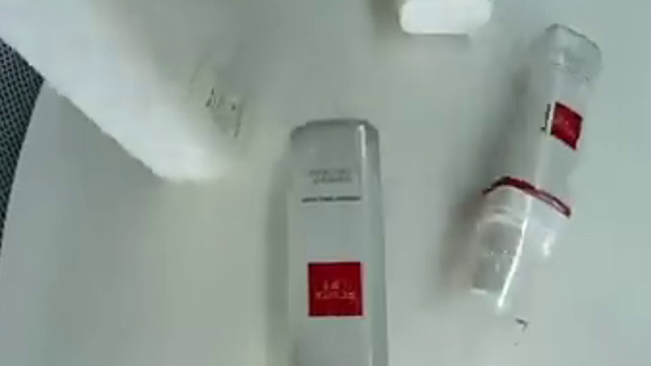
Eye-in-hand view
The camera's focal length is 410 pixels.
[request] Do you have the red square label in sight? Reply YES or NO.
[reply] YES
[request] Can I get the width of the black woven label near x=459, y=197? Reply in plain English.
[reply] I can't see the black woven label here.
